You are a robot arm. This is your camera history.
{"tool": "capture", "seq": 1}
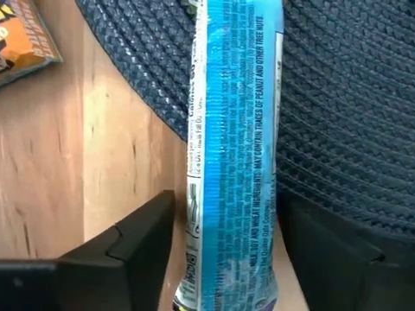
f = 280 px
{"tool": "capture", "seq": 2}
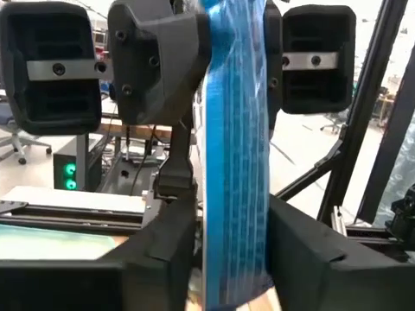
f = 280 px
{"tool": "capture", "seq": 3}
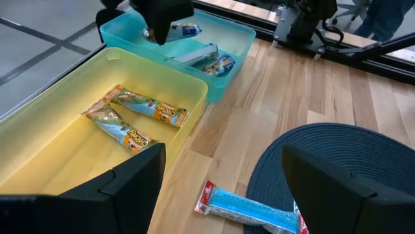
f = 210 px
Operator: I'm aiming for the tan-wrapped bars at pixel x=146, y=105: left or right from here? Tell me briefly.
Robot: Left for the tan-wrapped bars at pixel x=146, y=105.
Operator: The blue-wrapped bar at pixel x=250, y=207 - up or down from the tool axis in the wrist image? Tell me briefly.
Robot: Move the hand down.
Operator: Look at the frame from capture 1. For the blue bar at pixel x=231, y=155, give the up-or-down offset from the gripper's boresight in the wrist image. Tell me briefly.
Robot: 26 mm up.
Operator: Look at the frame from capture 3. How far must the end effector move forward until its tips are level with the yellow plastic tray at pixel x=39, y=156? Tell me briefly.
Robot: Approx. 152 mm.
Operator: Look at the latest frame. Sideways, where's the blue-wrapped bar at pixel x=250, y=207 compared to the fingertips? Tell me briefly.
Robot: Should be 39 mm right.
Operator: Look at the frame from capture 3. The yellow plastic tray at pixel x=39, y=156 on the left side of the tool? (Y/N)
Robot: Y
